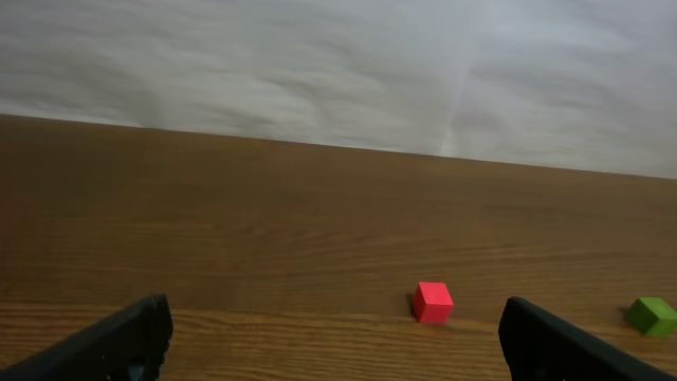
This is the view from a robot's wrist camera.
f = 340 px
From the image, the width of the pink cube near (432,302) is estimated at 3.6 centimeters.
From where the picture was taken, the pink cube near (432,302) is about 30.4 centimeters away.
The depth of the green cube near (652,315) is 33.0 centimeters.
